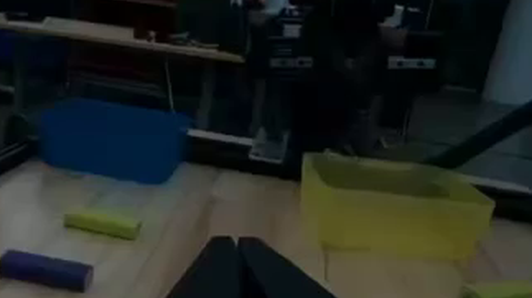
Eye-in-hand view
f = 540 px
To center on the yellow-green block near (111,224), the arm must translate left.
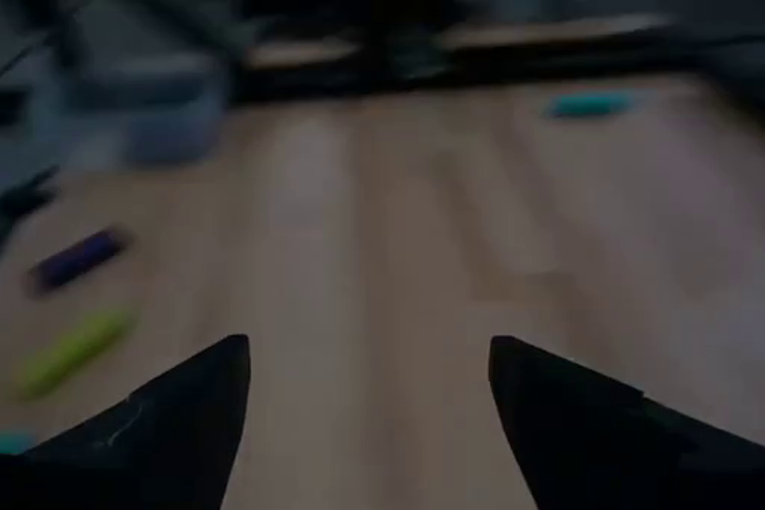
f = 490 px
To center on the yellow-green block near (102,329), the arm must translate left.
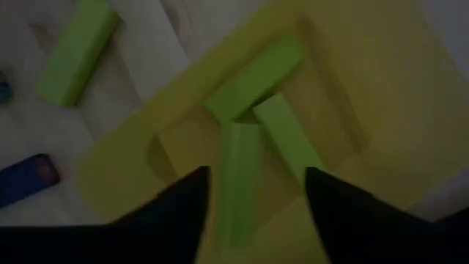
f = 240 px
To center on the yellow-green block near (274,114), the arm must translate right.
